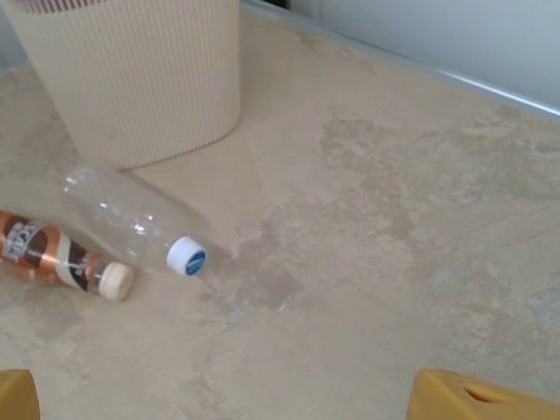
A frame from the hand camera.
[request] the bottle near (125,215) less than 500 millimetres from the end effector fingertips
Answer yes or no.
[reply] Yes
